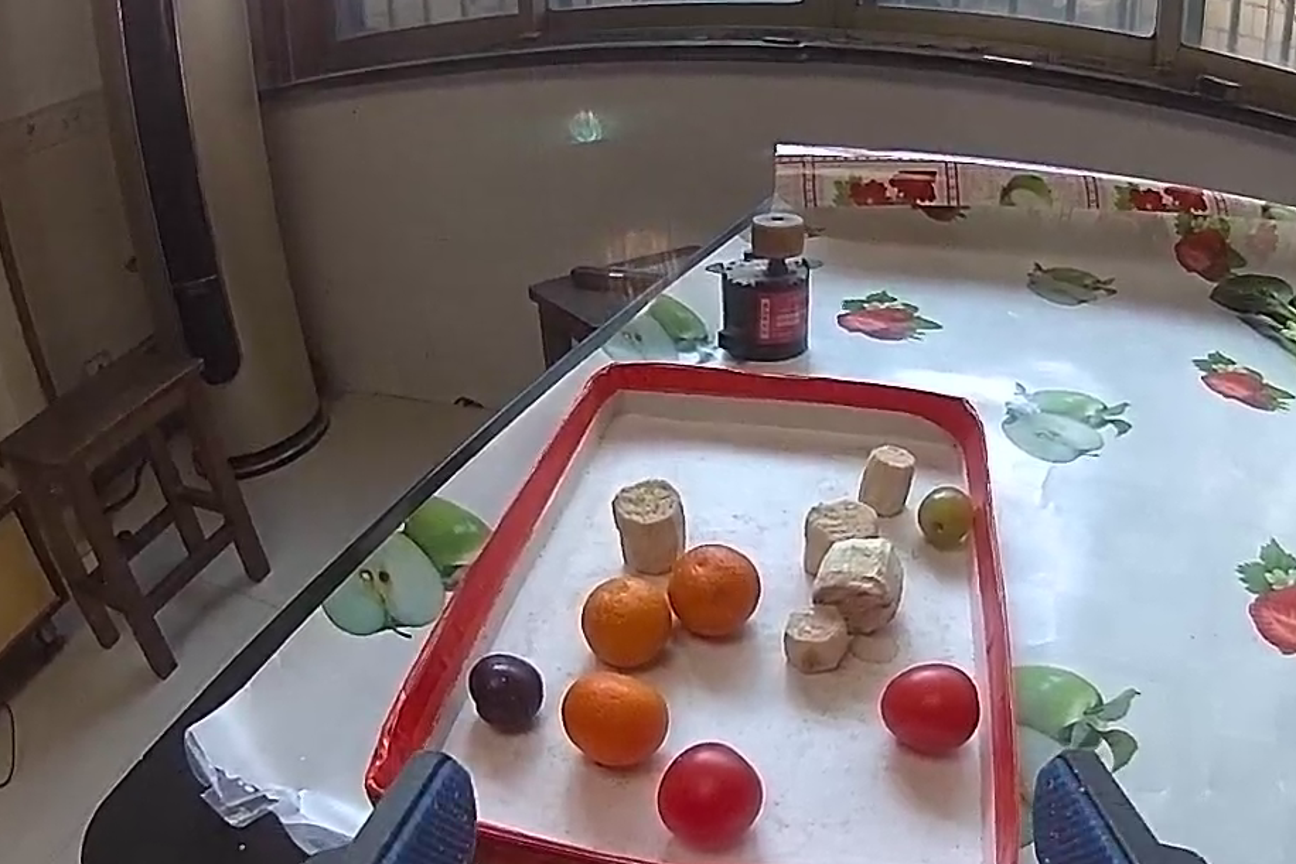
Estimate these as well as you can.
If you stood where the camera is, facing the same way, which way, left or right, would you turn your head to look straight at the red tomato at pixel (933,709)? Right.
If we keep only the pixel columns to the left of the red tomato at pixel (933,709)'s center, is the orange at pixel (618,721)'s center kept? Yes.
